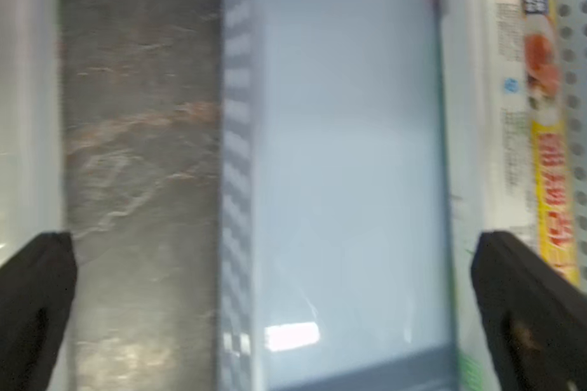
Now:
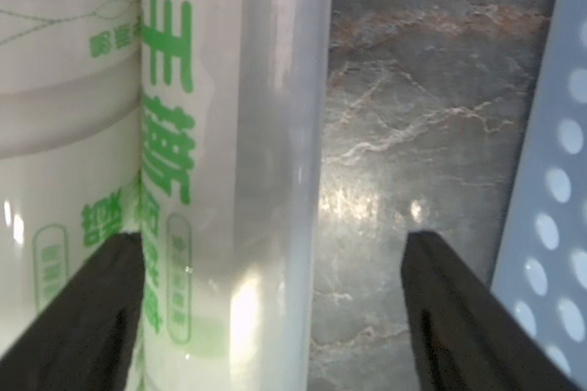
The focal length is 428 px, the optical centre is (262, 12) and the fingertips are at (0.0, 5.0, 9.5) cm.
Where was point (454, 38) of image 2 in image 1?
[166, 127]
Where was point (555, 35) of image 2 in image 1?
[224, 114]
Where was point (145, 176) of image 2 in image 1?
out of view
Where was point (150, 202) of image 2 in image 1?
out of view
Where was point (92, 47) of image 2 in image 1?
out of view
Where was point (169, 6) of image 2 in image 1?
out of view
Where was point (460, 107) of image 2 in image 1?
[178, 172]
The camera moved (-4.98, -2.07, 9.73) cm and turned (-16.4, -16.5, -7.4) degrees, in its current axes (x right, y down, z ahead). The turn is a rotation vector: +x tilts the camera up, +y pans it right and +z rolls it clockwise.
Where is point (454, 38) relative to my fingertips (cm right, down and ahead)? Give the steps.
Match in image 1: (166, 127)
Lens distortion: small
Corrected for the turn = (166, 127) rotated by (16.4, 16.5, 7.4) degrees = (287, -5)
Disparity in x = 287 - 454 = -167 px
Pixels from centre = 287 - 262 = 25 px
Depth = (focal length · move right - pixels from centre · move ahead) / disparity = (428 · (-4.98) - 25 · 9.73) / (-167) = (-2131.44 - 243.25) / (-167) = -2374.69 / (-167) = 14.2 cm
Right of the camera = (x - centre x) · depth / focal length = (454 - 262) · 14.2 / 428 = 6.4 cm
Down from the camera = (y - centre y) · depth / focal length = (38 - 12) · 14.2 / 428 = 0.9 cm
Offset = (right, down, depth) - fingertips = (6.4, 0.9, 14.2) - (0.0, 5.0, 9.5) = (6.4, -4.1, 4.7) cm
Between the fingers? no
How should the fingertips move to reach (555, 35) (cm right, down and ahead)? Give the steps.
Match in image 1: (224, 114)
Lens distortion: small
Corrected for the turn = (224, 114) rotated by (16.4, 16.5, 7.4) degrees = (344, -8)
Disparity in x = 344 - 555 = -211 px
Pixels from centre = 344 - 262 = 82 px
Depth = (focal length · move right - pixels from centre · move ahead) / disparity = (428 · (-4.98) - 82 · 9.73) / (-211) = (-2131.44 - 797.86) / (-211) = -2929.3 / (-211) = 13.9 cm
Right of the camera = (x - centre x) · depth / focal length = (555 - 262) · 13.9 / 428 = 9.5 cm
Down from the camera = (y - centre y) · depth / focal length = (35 - 12) · 13.9 / 428 = 0.7 cm
Offset = (right, down, depth) - fingertips = (9.5, 0.7, 13.9) - (0.0, 5.0, 9.5) = (9.5, -4.3, 4.4) cm
Between the fingers? no
